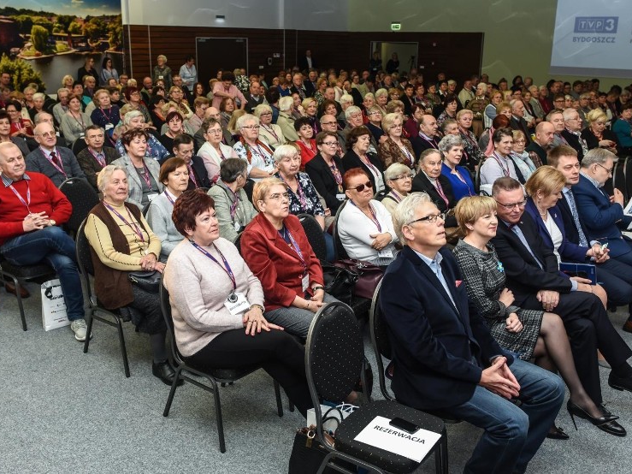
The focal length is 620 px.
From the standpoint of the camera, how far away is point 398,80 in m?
15.2

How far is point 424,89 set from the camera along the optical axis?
14.2 meters

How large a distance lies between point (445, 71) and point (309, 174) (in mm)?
12668

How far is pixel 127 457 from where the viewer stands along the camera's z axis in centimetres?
286

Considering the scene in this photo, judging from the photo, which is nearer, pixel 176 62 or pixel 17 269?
pixel 17 269

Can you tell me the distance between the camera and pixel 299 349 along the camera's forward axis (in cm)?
288

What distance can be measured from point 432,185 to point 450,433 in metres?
2.34

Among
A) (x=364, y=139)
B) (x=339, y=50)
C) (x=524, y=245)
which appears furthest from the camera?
(x=339, y=50)

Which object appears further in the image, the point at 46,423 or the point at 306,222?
the point at 306,222

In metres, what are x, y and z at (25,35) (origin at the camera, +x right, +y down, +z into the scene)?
(-5.68, -3.93, 12.00)

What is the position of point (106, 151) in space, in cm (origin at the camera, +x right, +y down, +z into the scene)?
(-199, -82, 585)

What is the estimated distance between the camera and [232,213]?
4.20 metres

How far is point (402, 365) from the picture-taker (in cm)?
257

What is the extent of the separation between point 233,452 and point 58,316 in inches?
73.2

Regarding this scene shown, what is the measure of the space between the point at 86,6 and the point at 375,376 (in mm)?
11787

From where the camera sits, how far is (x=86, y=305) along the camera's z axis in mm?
4561

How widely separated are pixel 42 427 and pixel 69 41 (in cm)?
1148

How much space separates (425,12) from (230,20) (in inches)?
210

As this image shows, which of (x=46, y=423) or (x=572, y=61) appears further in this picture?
(x=572, y=61)

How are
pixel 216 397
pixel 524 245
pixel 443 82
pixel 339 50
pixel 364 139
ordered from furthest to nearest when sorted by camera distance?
pixel 339 50
pixel 443 82
pixel 364 139
pixel 524 245
pixel 216 397

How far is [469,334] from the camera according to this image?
8.76 feet

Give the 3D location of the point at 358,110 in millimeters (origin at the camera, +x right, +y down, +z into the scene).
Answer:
(489, -1445, 7141)

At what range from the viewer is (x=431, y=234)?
2.59 metres
